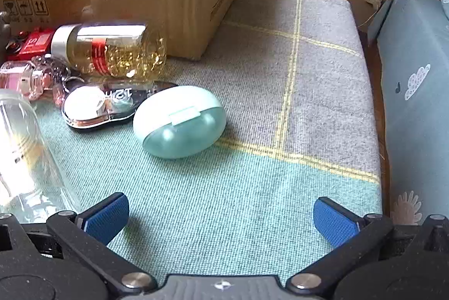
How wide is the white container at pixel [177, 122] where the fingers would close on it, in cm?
About 5.6 cm.
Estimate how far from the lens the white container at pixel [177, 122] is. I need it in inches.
About 6.6 in.
